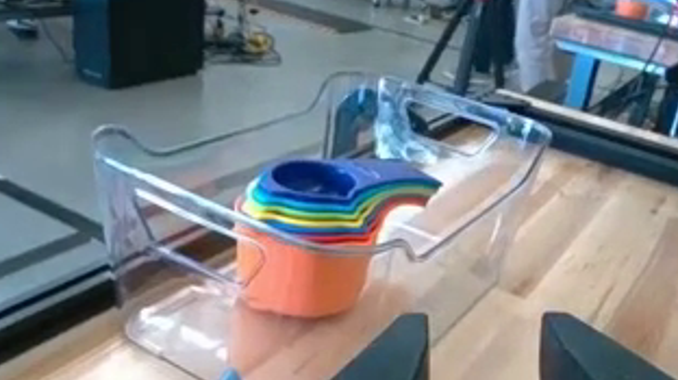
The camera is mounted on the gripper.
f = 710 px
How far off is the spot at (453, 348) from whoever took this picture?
0.40 m
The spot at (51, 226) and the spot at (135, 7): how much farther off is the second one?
1.20 m
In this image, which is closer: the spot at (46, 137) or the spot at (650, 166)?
the spot at (650, 166)
